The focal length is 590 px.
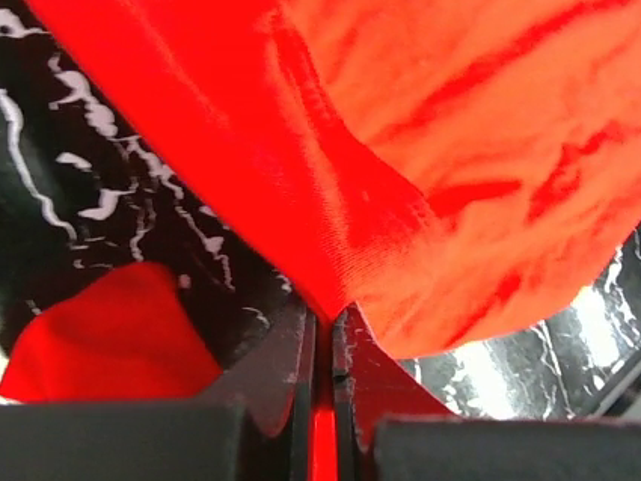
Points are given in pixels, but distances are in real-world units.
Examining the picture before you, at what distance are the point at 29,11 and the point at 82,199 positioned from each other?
0.071m

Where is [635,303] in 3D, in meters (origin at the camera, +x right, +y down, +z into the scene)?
(0.237, 0.048, 0.434)

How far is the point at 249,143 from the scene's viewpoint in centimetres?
21.7

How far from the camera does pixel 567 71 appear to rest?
342mm

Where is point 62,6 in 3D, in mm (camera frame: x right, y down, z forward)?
(-90, -81, 204)

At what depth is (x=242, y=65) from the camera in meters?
0.226

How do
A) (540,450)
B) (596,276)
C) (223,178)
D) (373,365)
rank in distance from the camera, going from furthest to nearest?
(596,276) > (223,178) > (373,365) > (540,450)

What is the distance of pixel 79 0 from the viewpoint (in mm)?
204

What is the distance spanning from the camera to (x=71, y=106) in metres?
0.225

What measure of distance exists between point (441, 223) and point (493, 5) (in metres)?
0.121

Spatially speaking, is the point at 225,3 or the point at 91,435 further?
the point at 225,3

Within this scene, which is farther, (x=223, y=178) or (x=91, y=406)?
(x=223, y=178)

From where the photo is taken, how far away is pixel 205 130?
0.706ft

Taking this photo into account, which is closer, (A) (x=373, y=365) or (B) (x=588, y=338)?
(A) (x=373, y=365)

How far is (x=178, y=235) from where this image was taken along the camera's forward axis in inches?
10.06

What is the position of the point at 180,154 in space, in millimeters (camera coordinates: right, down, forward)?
(-52, -32, 218)

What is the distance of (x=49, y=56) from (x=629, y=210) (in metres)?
0.353

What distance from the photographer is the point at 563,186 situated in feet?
1.151

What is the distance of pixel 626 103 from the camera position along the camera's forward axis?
0.369 meters

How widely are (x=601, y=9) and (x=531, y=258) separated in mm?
155

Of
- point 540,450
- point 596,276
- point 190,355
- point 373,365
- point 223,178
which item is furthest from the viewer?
point 596,276

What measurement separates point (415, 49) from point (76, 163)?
17.0 cm

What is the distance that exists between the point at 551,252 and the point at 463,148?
95mm
